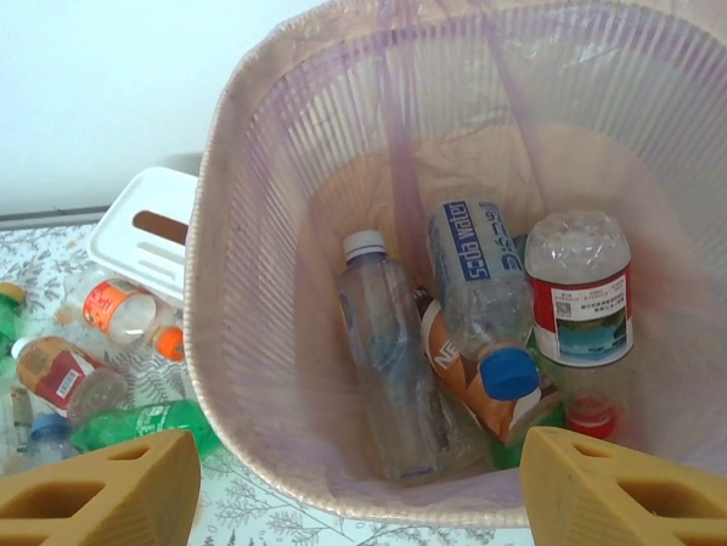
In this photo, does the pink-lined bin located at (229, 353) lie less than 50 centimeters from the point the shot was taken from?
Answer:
yes
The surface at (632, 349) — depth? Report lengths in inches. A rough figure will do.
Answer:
13
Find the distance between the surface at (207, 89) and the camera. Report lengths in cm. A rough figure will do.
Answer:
48
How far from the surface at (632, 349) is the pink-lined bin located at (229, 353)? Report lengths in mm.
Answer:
268
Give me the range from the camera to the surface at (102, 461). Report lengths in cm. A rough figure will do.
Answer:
8
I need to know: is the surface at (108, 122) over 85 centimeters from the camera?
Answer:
no
